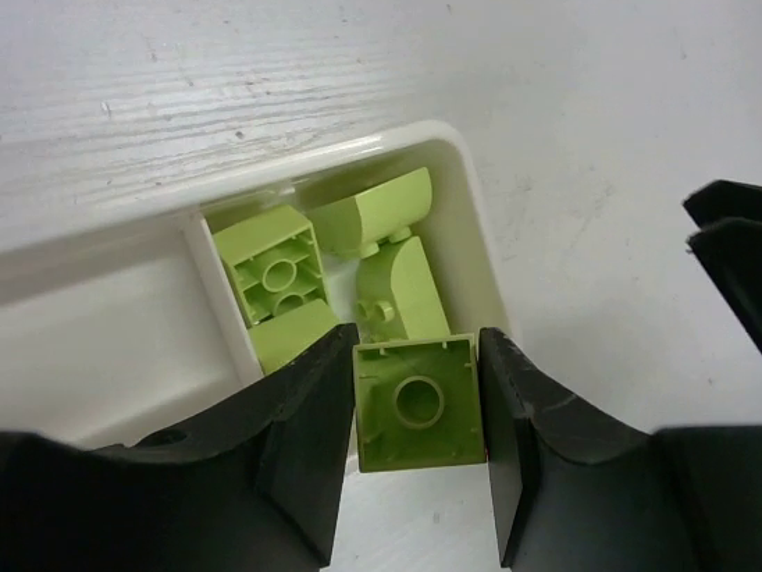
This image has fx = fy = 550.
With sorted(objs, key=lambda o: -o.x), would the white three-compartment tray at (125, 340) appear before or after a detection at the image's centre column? after
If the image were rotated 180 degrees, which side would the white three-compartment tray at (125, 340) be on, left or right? right
